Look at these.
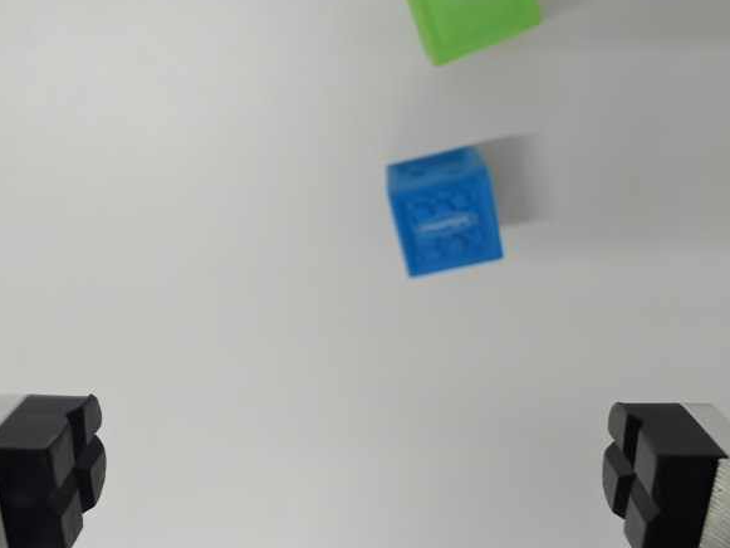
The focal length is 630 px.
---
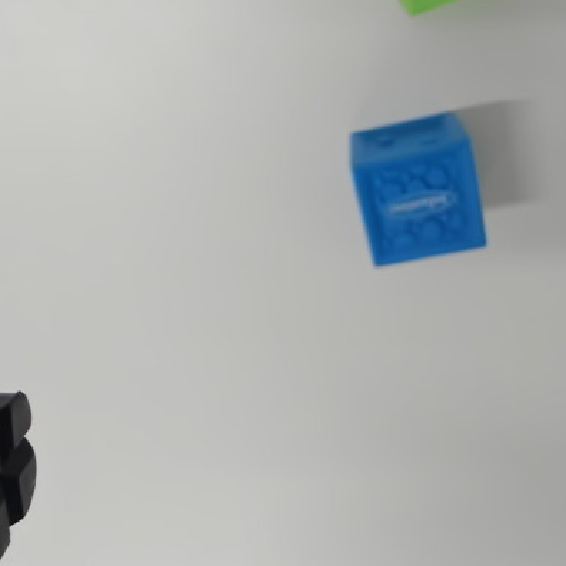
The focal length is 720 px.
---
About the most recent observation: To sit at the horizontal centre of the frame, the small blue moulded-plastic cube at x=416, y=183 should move left.
